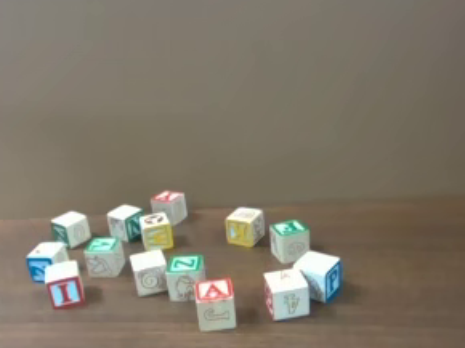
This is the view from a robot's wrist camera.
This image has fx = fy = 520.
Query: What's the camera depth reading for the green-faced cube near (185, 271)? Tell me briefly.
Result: About 45.7 cm.
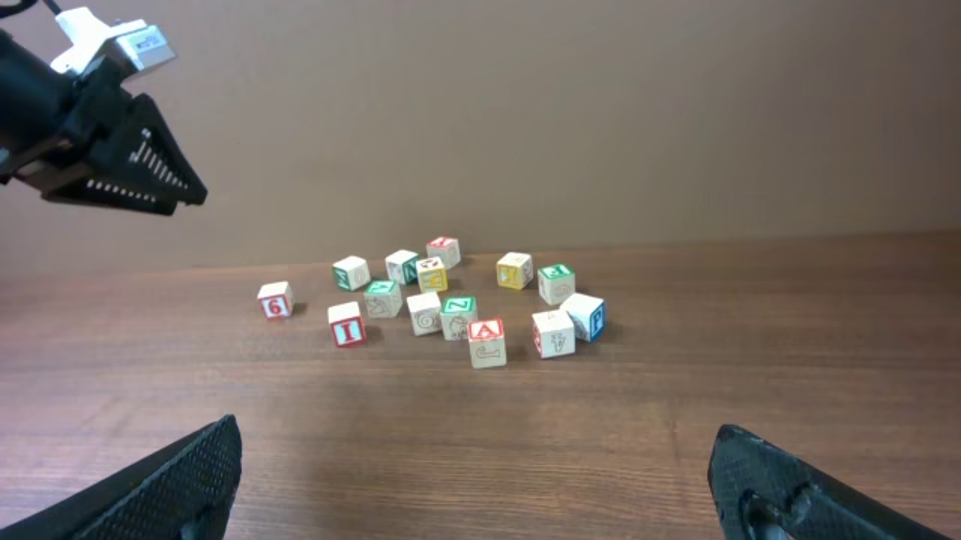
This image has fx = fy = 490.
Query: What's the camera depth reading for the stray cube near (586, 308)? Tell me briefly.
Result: About 43.6 cm.
